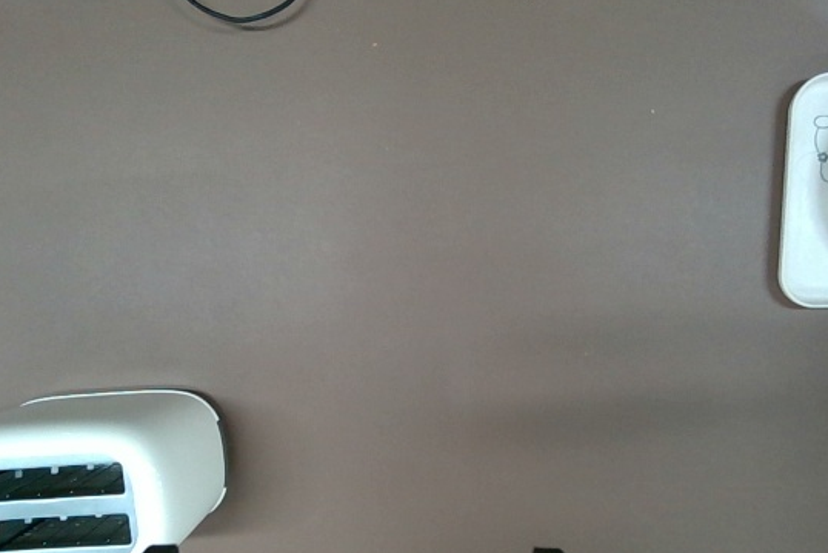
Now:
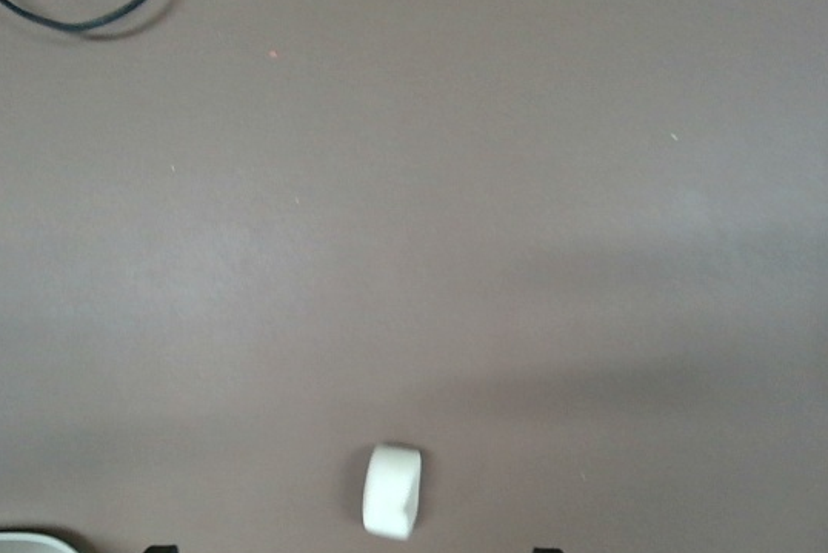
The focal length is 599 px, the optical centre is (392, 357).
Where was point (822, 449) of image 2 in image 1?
[755, 339]
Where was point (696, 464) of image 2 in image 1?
[666, 349]
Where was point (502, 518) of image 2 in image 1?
[526, 386]
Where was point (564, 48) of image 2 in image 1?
[578, 49]
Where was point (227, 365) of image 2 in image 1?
[329, 267]
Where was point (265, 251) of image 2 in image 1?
[362, 184]
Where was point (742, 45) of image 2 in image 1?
[700, 52]
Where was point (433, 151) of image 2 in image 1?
[485, 117]
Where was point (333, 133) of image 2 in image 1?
[415, 102]
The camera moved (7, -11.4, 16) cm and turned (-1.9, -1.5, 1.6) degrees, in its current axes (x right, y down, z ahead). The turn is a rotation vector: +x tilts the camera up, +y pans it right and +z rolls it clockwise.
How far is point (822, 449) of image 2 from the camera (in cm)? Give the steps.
In image 1: (755, 339)
Lens distortion: small
Without the rotation = (755, 339) rotated by (1.9, 1.5, -1.6) degrees = (777, 308)
Parallax in y = 308 - 449 = -141 px
Pixels from centre = 308 - 357 = -49 px
Depth = (focal length · move down - pixels from centre · move ahead) / parallax = (599 · (-11.4) - (-49) · 16) / (-141) = (-6828.6 - (-784)) / (-141) = -6044.6 / (-141) = 42.9 cm
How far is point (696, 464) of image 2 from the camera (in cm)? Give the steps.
In image 1: (666, 349)
Lens distortion: small
Without the rotation = (666, 349) rotated by (1.9, 1.5, -1.6) degrees = (685, 321)
Parallax in y = 321 - 464 = -143 px
Pixels from centre = 321 - 357 = -36 px
Depth = (focal length · move down - pixels from centre · move ahead) / parallax = (599 · (-11.4) - (-36) · 16) / (-143) = (-6828.6 - (-576)) / (-143) = -6252.6 / (-143) = 43.7 cm
